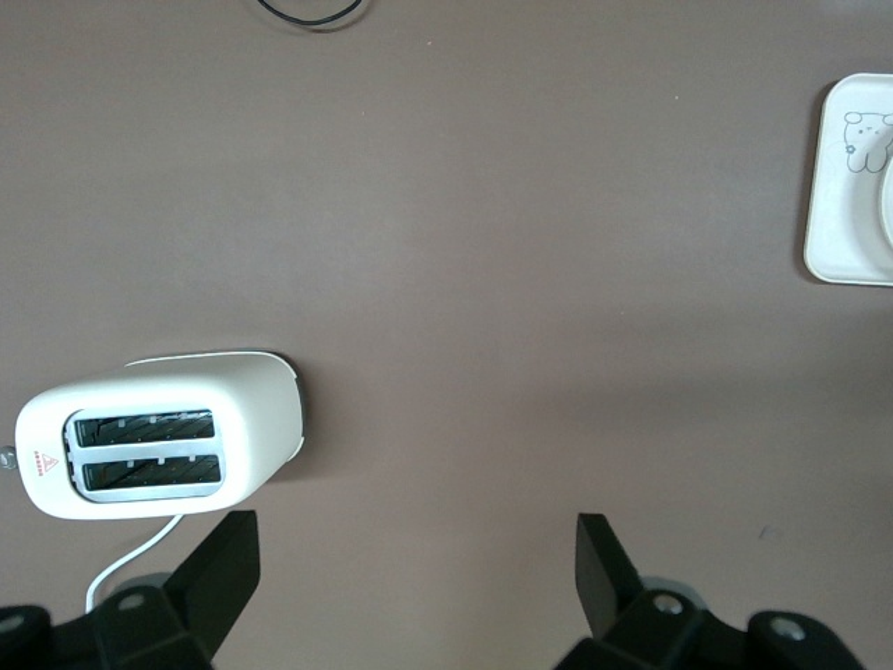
> Does the toaster lie left or right of the jaws? Tell me briefly.
That's left.
> How much further along its pointing direction must the tool tip go to reach the level of the toaster? Tell me briefly.
The toaster: 33 cm.
